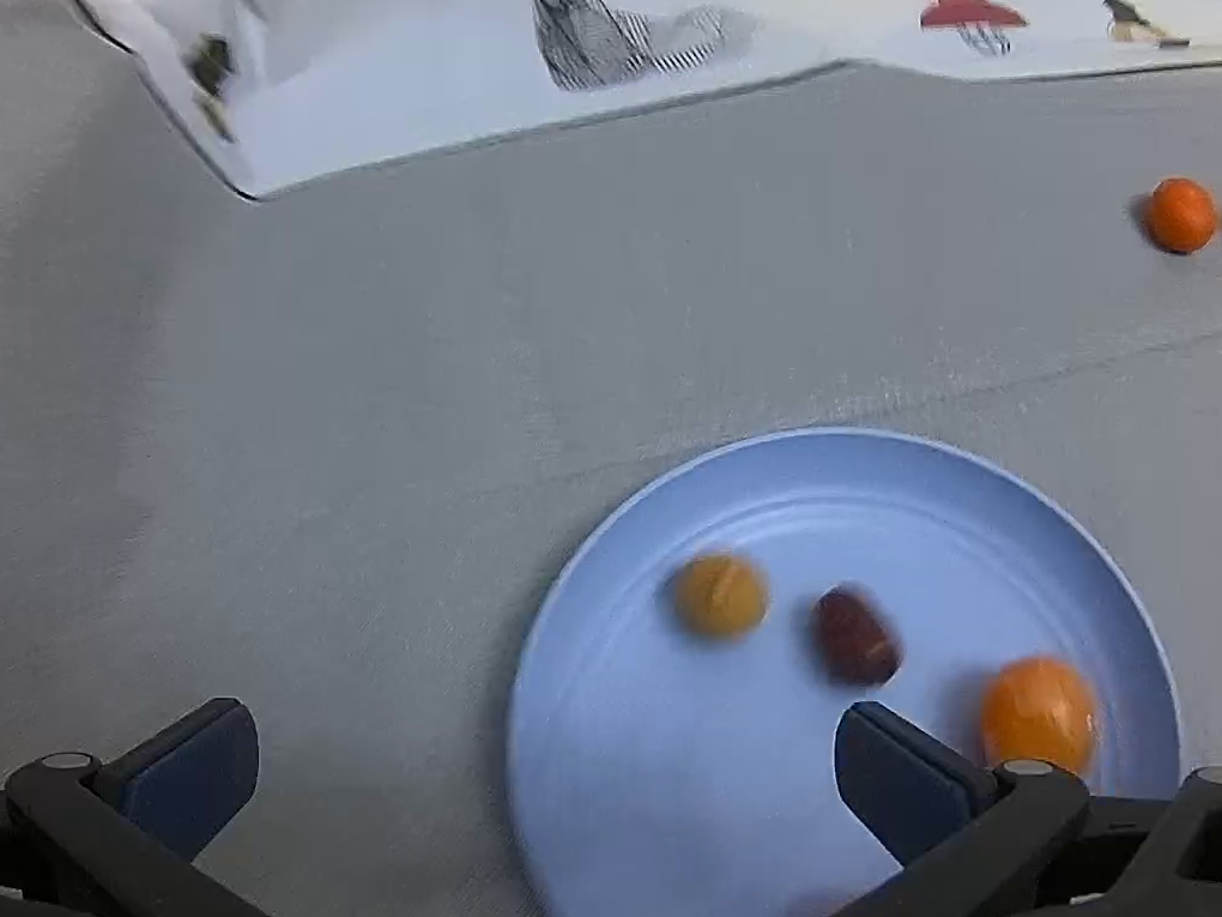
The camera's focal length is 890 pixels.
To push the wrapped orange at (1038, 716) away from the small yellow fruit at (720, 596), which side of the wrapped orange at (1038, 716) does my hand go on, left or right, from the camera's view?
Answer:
Left
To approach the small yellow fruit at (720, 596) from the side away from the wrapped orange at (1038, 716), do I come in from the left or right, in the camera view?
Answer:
Left
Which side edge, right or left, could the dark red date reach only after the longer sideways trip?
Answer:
Left
